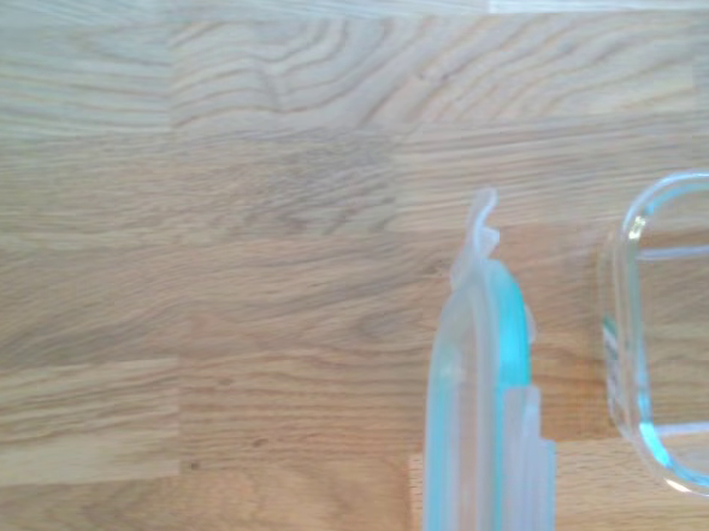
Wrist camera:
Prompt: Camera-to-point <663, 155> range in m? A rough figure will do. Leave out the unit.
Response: 0.35

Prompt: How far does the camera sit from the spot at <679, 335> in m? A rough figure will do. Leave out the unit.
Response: 0.34

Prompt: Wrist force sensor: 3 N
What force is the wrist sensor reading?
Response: 3 N

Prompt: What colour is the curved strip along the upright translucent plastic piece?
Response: Turquoise blue

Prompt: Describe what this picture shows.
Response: A translucent plastic lid-like piece with a turquoise strip stands next to a clear, rounded-corner container on a wooden surface.

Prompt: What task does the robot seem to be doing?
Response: It seems to be handling a clear container and its lid, perhaps to put them together.

